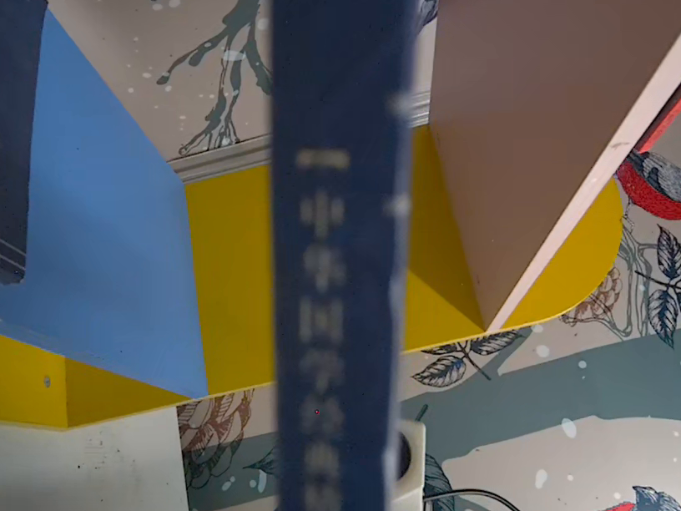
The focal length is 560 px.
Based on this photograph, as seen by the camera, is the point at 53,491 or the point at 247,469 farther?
the point at 247,469

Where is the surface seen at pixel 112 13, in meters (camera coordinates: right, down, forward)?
(-0.261, -0.256, 0.646)

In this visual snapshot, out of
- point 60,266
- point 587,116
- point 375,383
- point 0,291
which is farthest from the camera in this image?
point 60,266

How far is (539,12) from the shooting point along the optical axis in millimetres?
251

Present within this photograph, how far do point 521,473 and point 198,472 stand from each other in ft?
1.537

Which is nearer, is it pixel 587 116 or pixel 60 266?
pixel 587 116

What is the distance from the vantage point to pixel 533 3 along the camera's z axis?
0.832ft

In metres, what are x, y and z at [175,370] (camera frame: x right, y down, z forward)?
(-0.128, 0.084, 0.430)

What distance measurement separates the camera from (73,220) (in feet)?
1.056

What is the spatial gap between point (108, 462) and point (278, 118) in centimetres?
61.6

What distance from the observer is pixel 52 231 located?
0.298 meters

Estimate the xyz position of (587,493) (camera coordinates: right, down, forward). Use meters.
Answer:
(0.333, 0.302, 0.760)

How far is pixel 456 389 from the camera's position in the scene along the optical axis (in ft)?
2.676

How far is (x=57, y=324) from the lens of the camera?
0.281 meters

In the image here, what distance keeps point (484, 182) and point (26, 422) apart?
0.392 m

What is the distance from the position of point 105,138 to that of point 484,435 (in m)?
0.628

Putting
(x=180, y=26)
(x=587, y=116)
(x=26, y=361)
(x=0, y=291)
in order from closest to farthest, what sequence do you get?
(x=587, y=116)
(x=0, y=291)
(x=26, y=361)
(x=180, y=26)

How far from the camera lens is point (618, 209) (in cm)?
50.7

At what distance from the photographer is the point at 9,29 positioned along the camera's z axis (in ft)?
0.758

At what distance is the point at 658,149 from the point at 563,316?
0.958ft

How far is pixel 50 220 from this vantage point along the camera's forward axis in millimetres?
298

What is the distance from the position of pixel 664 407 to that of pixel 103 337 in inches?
29.43

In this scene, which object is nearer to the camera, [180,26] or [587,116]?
[587,116]
